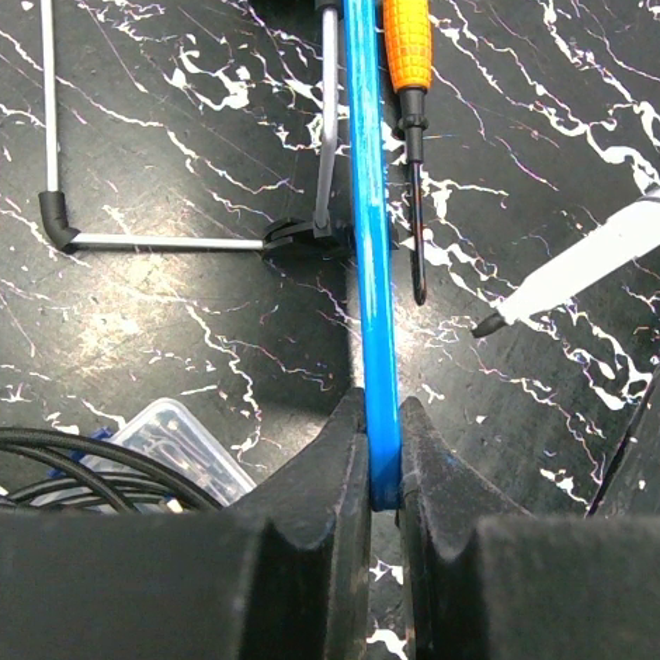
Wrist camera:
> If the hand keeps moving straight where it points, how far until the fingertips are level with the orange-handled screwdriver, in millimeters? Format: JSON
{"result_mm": 259}
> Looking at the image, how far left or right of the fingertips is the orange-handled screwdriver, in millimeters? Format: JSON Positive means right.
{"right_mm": 12}
